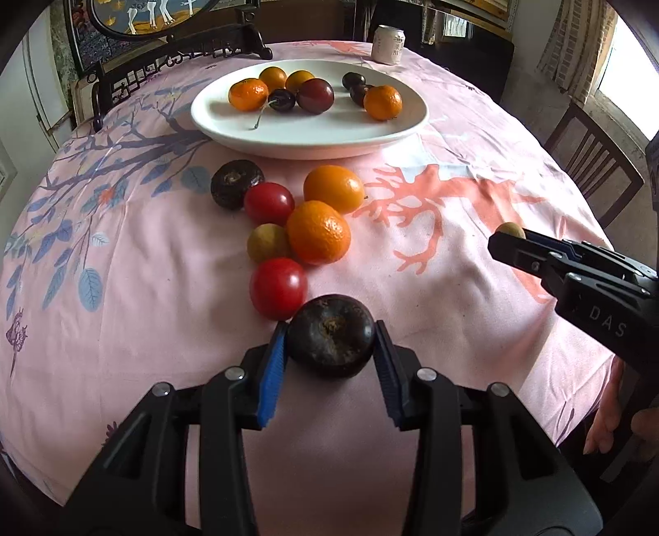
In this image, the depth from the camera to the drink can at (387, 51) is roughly 37.7 cm.
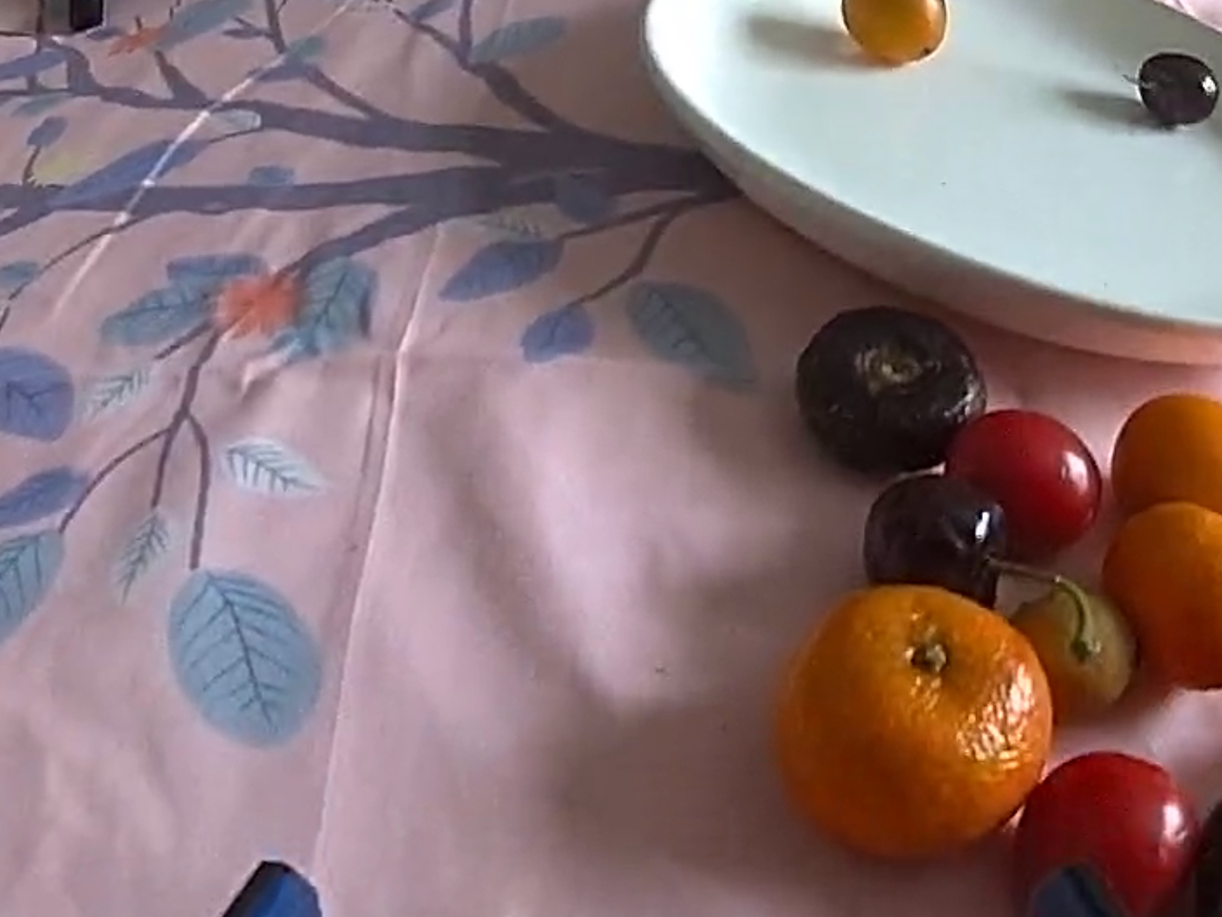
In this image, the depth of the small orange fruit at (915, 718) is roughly 15.4 cm.
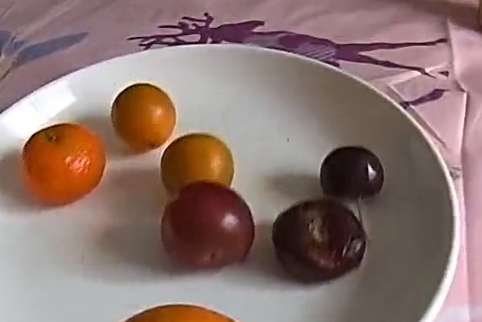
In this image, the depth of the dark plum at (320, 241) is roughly 23.0 cm.
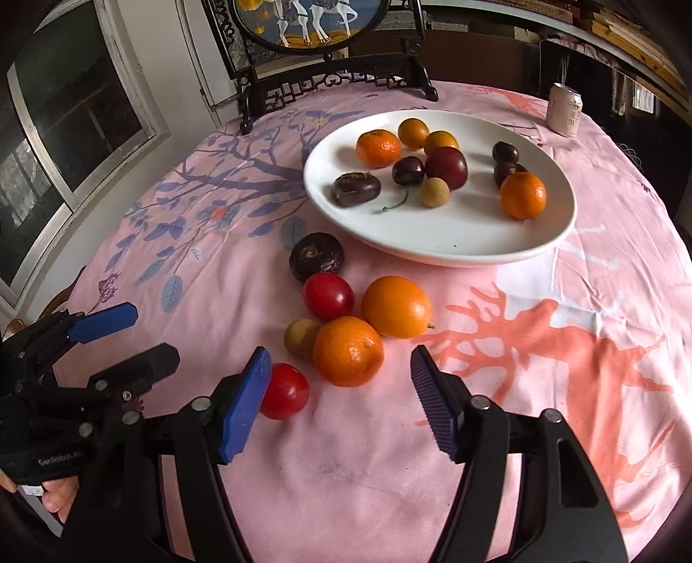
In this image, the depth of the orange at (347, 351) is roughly 12.7 cm.
